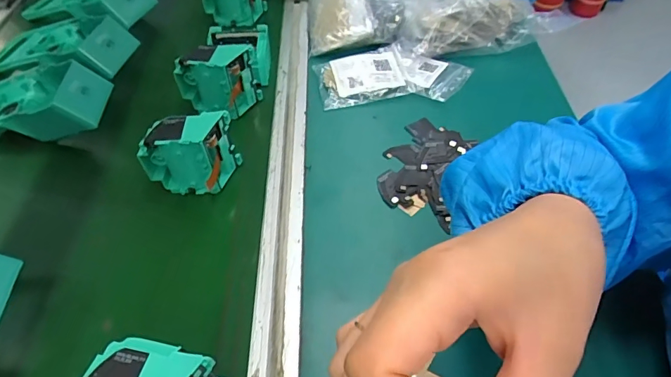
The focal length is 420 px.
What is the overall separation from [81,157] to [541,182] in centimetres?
45.3

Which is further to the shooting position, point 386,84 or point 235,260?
point 386,84

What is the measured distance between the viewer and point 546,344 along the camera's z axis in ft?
0.442

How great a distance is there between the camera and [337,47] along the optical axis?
53.3 centimetres

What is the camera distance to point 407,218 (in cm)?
39.7

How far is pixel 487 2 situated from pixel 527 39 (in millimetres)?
69

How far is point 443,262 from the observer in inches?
5.43

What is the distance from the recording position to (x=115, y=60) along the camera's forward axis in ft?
1.676

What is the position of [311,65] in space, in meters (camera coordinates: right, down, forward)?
(-0.030, -0.152, 0.525)

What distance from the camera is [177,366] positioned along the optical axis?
251 mm

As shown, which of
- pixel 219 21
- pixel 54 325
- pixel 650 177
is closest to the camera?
pixel 650 177

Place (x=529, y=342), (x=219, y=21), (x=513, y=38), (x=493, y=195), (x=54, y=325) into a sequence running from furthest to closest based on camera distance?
(x=219, y=21) > (x=513, y=38) > (x=54, y=325) > (x=493, y=195) > (x=529, y=342)

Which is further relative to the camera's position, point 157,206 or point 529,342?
point 157,206

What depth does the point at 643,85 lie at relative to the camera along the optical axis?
7.404ft

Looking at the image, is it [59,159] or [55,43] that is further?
[55,43]

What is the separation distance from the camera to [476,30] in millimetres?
544

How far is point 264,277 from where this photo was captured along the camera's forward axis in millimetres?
363

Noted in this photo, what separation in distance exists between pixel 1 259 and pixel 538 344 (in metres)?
0.393

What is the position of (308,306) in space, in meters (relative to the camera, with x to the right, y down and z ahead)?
(-0.022, 0.097, 0.347)

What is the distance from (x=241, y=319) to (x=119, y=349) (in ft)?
0.363

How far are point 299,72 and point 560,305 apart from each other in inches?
17.41

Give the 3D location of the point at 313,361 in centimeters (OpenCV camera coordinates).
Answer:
(-1.7, 13.2, 32.2)

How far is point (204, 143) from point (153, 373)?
194mm
